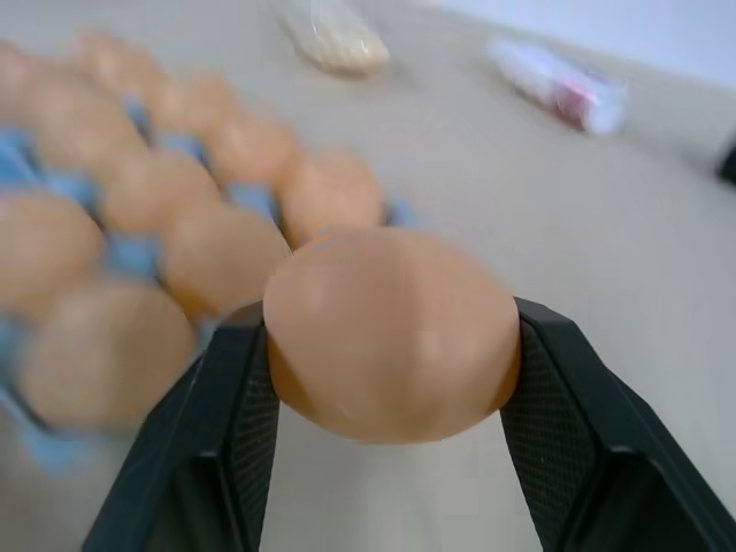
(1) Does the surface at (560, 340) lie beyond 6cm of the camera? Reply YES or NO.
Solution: YES
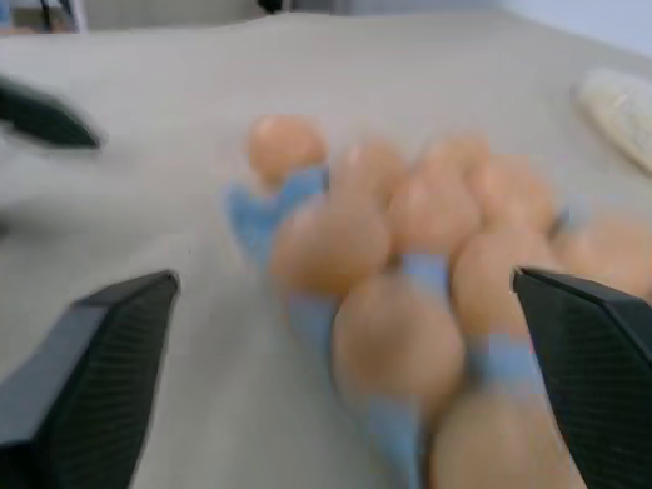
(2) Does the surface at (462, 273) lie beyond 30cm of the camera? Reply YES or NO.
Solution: NO
